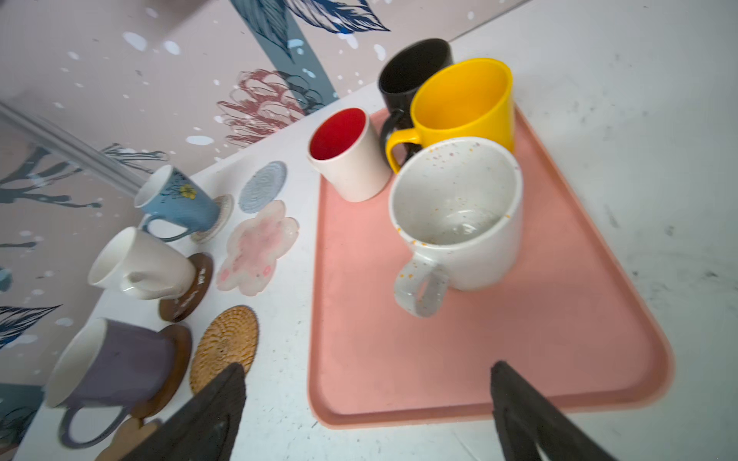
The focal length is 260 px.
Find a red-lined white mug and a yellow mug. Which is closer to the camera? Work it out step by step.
Red-lined white mug: pixel (351, 160), depth ≈ 28.5 cm
Yellow mug: pixel (463, 104), depth ≈ 25.9 cm
Depths: 25.9 < 28.5
Answer: yellow mug
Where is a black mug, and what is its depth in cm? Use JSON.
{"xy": [408, 67], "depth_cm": 30.3}
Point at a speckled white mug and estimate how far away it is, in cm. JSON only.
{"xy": [459, 223], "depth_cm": 26.0}
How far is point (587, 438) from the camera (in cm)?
6.2
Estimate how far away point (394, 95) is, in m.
0.263
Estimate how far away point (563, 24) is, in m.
0.342
